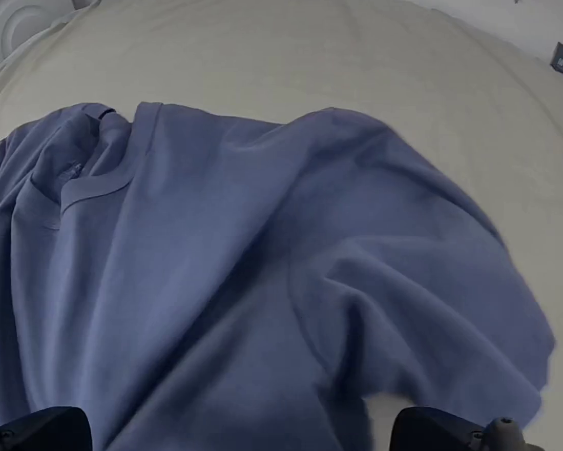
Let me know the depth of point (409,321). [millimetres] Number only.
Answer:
128
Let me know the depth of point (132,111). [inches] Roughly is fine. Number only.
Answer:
9
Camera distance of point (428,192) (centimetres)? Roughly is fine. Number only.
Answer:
17
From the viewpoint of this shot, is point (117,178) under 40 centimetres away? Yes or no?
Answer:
Yes.
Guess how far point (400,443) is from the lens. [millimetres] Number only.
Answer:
72
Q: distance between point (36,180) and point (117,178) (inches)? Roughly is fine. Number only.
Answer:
3
